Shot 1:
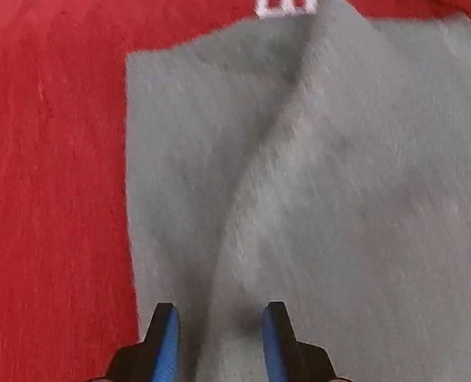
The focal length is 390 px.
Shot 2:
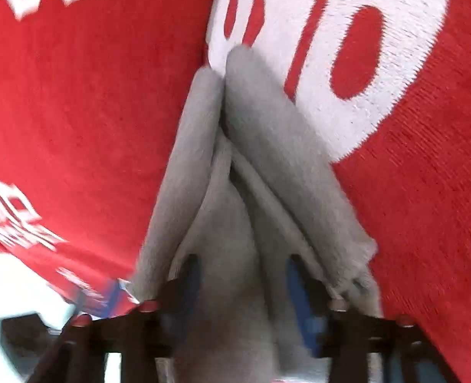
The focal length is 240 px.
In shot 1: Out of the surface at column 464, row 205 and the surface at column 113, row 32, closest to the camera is the surface at column 464, row 205.
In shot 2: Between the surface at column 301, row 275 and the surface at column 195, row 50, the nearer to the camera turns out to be the surface at column 301, row 275.
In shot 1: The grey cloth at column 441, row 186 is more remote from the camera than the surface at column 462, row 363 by 1 inch.
